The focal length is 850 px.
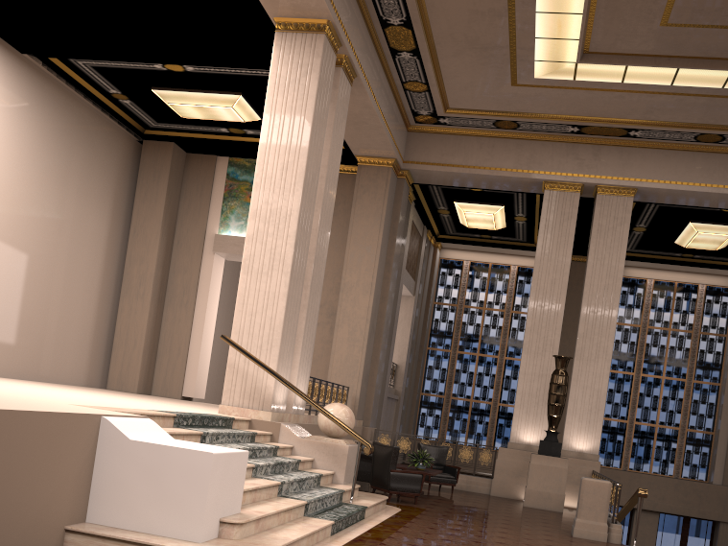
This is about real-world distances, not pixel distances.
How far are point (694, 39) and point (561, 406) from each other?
6.27 meters

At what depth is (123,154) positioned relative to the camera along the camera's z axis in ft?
59.5

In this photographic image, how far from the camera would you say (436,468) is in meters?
15.8

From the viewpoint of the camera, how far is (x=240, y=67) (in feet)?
45.4

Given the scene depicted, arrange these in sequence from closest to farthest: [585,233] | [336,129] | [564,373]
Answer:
[336,129], [564,373], [585,233]

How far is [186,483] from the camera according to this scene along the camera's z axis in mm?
6022

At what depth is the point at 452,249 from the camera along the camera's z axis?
25.0 meters

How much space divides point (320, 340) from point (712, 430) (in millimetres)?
11877

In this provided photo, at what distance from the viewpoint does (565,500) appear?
1589cm

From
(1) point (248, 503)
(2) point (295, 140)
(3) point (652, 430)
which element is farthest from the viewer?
(3) point (652, 430)

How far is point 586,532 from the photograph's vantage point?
1103 centimetres

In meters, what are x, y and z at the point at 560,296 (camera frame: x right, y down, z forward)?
(3.90, 0.49, 16.94)

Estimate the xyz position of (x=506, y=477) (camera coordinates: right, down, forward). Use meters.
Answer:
(2.80, 3.97, 16.18)

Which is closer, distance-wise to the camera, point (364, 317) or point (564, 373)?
point (564, 373)

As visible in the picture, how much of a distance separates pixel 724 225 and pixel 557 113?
540cm

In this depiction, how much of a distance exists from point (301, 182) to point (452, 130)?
702 centimetres

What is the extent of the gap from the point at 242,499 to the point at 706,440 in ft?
61.8

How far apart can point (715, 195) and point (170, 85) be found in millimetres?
10431

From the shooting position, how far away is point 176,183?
18.7 m

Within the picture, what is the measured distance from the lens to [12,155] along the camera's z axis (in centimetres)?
1447

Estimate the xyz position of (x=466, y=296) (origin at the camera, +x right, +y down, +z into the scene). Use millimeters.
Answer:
(2973, 681, 24719)

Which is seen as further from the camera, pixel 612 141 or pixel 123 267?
pixel 123 267

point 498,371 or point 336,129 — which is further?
point 498,371
